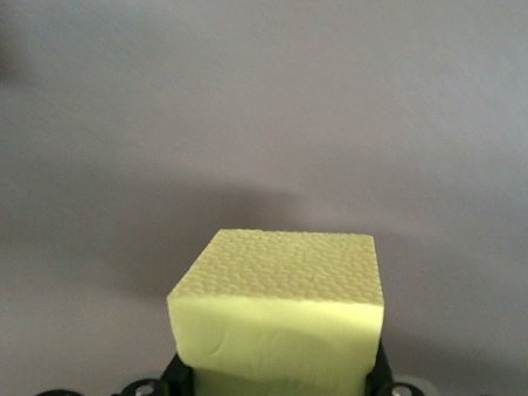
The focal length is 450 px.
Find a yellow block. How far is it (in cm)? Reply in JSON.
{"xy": [277, 310], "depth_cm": 12.1}
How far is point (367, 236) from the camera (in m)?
0.171
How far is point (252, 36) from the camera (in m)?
0.213
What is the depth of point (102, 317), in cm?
24.7
